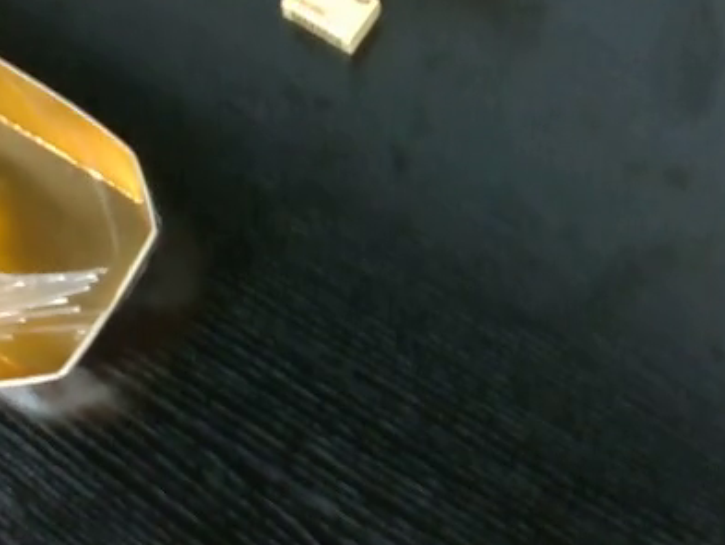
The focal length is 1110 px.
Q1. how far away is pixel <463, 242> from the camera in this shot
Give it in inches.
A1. About 15.6 inches.

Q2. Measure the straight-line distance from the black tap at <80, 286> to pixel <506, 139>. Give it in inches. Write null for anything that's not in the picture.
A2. null

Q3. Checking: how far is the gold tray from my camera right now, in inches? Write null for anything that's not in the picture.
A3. Approximately 15.7 inches.

